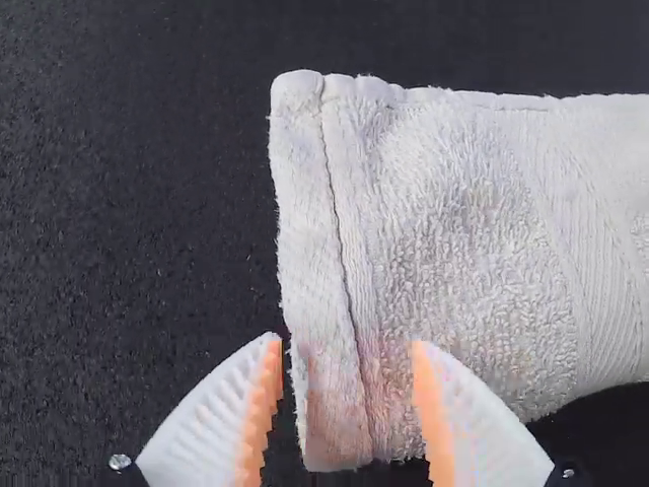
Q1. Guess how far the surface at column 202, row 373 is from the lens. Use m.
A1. That's 0.146m.

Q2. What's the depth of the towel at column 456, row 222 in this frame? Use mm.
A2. 134mm, roughly.

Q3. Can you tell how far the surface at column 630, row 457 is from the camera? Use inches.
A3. Approximately 5.8in.

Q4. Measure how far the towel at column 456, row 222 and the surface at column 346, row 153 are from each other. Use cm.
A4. About 3.2cm apart.

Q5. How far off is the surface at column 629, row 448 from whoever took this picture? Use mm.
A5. It's about 148mm away.

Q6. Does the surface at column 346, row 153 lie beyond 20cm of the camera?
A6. No.

